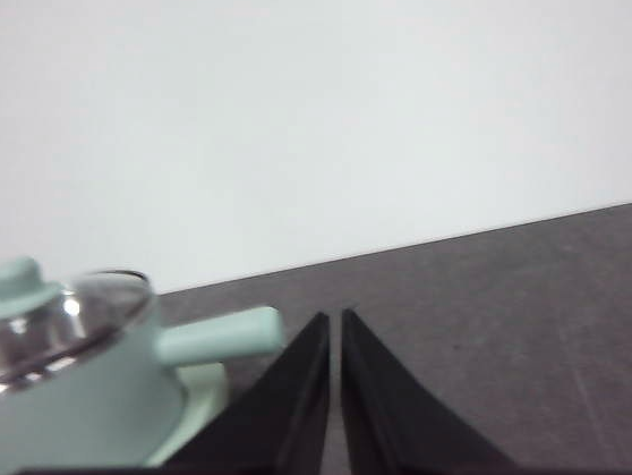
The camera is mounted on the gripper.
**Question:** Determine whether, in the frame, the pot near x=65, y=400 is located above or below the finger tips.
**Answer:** below

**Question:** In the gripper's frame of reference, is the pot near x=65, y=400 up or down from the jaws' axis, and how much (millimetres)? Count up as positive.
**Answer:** -135

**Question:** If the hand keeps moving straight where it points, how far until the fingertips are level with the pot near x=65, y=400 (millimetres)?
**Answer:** 126

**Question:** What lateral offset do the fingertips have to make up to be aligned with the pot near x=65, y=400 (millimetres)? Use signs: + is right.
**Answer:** -151

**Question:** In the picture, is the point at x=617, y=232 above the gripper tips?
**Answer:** yes

